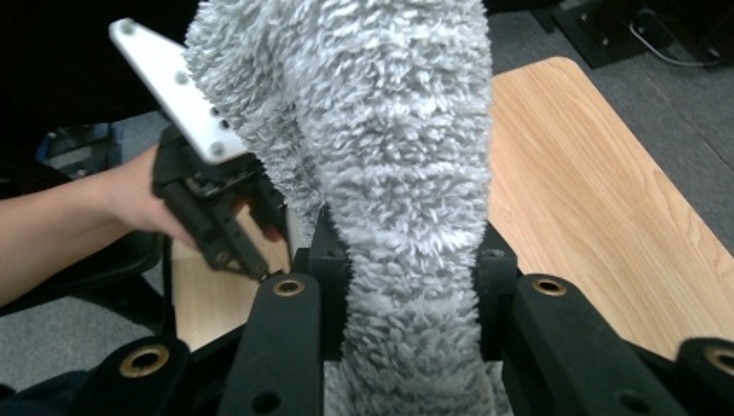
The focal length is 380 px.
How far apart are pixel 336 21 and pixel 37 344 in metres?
1.46

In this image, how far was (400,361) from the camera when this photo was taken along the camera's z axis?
0.08 m

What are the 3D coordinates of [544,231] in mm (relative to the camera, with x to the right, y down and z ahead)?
(202, 27, 425)

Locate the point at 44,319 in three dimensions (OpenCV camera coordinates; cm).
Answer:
(-96.7, 33.7, 112.2)

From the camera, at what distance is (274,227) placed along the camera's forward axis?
0.24 m

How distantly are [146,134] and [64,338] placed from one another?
73.0 cm

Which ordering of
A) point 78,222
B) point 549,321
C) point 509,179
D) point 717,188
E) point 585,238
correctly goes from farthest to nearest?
point 717,188 → point 509,179 → point 585,238 → point 78,222 → point 549,321

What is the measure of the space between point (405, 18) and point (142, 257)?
378 millimetres

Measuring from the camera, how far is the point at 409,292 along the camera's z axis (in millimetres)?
75

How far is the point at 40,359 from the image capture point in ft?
3.51

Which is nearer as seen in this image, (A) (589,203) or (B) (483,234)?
(B) (483,234)

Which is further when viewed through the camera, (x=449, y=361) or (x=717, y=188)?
(x=717, y=188)

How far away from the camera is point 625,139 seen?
18.21 inches

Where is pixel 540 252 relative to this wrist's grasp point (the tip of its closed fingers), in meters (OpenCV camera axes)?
(0.185, 0.043, 0.303)

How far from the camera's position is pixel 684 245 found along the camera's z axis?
15.72 inches

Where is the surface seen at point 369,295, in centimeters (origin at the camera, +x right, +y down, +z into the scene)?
(0.1, 1.8, 7.6)

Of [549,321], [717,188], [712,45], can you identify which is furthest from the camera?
[712,45]

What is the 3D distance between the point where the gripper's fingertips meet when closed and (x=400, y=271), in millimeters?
38

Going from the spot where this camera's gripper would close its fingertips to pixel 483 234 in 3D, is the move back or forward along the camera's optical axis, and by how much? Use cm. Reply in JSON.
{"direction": "back", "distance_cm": 3.1}

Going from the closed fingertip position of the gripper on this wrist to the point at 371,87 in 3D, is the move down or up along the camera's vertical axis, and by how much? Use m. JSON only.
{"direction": "up", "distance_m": 0.028}

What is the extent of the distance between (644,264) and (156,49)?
469 mm

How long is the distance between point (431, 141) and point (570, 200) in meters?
0.43

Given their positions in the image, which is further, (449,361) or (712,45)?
(712,45)

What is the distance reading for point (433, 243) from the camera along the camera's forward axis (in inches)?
2.94

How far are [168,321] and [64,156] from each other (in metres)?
1.25

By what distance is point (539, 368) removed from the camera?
61mm

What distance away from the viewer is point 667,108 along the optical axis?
1.22 metres
